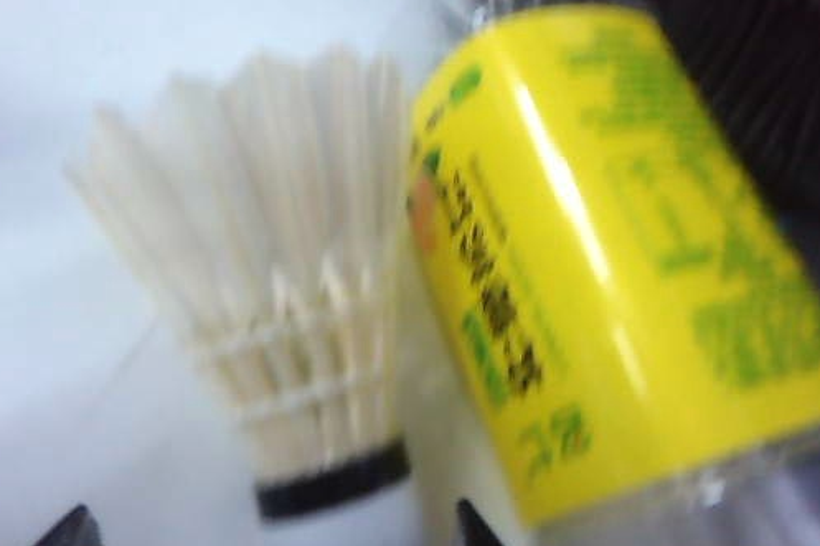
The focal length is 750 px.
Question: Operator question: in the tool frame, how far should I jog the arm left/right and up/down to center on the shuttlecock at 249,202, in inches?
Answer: 0.3 inches left and 1.0 inches up.

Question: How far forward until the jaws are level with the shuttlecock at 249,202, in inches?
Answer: ~1.3 inches.

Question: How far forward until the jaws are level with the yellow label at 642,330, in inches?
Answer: ~1.1 inches.

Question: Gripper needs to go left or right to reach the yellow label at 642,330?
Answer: Right.

